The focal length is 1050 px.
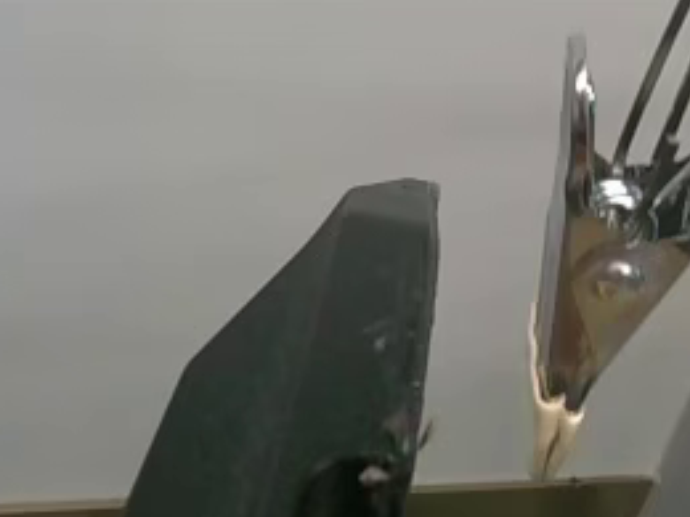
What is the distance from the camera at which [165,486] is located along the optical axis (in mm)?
68

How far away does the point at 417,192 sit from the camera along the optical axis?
9.6cm

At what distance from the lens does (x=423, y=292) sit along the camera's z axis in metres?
0.079

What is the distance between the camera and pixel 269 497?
2.53 inches

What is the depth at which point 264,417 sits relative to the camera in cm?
6.8

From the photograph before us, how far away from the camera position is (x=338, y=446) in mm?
66
